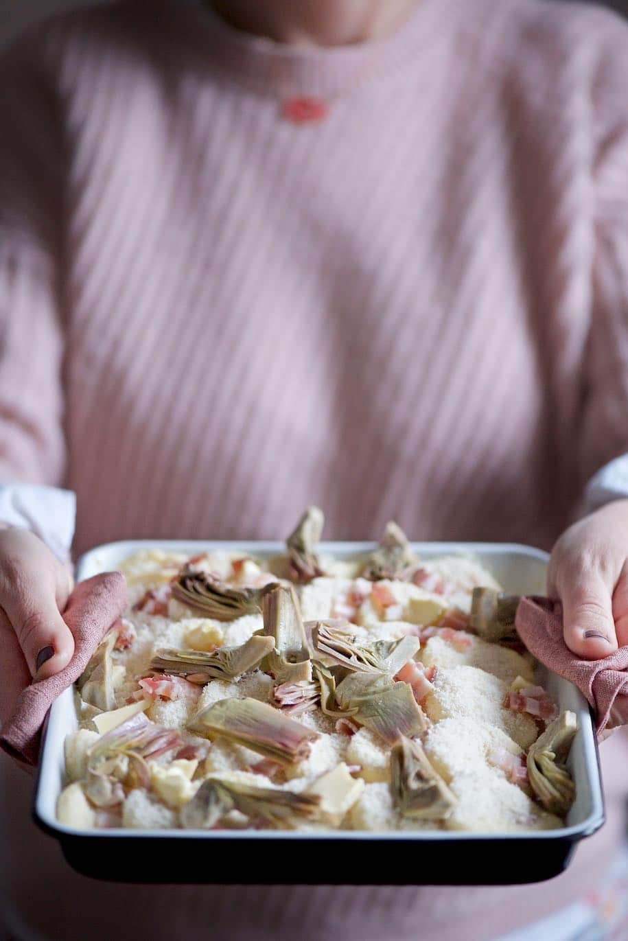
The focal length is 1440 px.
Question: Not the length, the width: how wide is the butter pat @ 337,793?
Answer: About 2.3 centimeters, judging by the image.

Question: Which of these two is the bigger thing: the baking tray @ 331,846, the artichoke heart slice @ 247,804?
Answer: Larger one: the baking tray.

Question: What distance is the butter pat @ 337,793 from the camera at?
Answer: I'd say 69.2 centimeters.

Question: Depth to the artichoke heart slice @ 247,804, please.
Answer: 68.8 centimeters from the camera.

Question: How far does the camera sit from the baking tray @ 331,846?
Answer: Roughly 66.8 centimeters.

